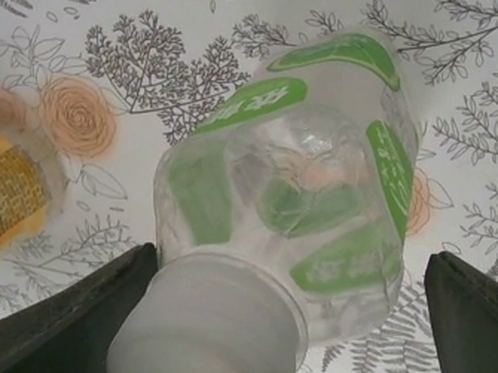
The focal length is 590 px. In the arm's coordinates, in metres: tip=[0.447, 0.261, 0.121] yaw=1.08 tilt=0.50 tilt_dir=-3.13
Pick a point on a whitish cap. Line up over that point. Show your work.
Whitish cap: pixel (208, 352)
Going straight down, the gripper lands at: (290, 258)
Gap right in the image ≈ 0.000 m
Gap up in the image ≈ 0.013 m, after correcting for the viewing angle (in raw pixels, the point is below the landing spot)
Image right, in the arm's axes = (cos(yaw), sin(yaw)) = (cos(1.08), sin(1.08)) = (0.471, 0.882)
Image up, in the arm's axes = (-sin(yaw), cos(yaw)) = (-0.882, 0.471)
Move = gap right × image right + gap up × image up = 0.000 × (0.471, 0.882) + 0.013 × (-0.882, 0.471) = (-0.011, 0.006) m
Target = tip + move = (0.447, 0.261) + (-0.011, 0.006) = (0.436, 0.267) m
Distance to move = √((-0.011)² + 0.006²) = 0.013 m
Lined up to begin with (within 0.02 m)? 0.013 < 0.02, so yes
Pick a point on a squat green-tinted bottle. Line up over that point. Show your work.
Squat green-tinted bottle: pixel (302, 179)
Going straight down, the gripper lands at: (290, 258)
Gap right in the image ≈ 0.006 m
Gap up in the image ≈ 0.028 m
Image right, in the arm's axes = (cos(yaw), sin(yaw)) = (cos(1.08), sin(1.08)) = (0.471, 0.882)
Image up, in the arm's axes = (-sin(yaw), cos(yaw)) = (-0.882, 0.471)
Move = gap right × image right + gap up × image up = 0.006 × (0.471, 0.882) + 0.028 × (-0.882, 0.471) = (-0.022, 0.018) m
Target = tip + move = (0.447, 0.261) + (-0.022, 0.018) = (0.425, 0.279) m
Distance to move = √((-0.022)² + 0.018²) = 0.028 m
Lined up to begin with (within 0.02 m)? 0.028 ≥ 0.02, so no
